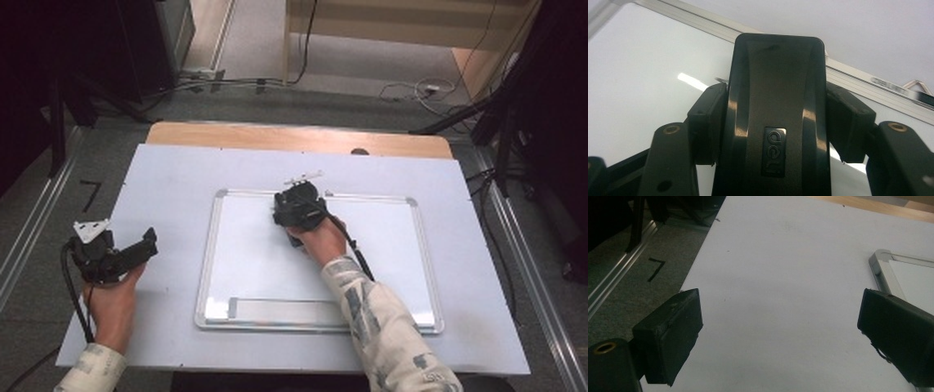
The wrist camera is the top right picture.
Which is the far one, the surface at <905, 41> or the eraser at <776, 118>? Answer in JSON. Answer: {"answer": "surface at <905, 41>"}
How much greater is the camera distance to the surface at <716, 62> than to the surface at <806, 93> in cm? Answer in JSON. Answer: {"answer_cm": 4.7}
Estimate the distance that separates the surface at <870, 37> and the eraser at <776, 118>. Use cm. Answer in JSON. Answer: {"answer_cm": 12.0}
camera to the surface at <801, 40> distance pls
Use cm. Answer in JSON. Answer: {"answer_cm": 9.2}
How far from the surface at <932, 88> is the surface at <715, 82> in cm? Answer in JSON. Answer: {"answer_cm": 15.5}
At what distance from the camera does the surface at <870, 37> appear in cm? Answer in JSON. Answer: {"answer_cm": 14.2}
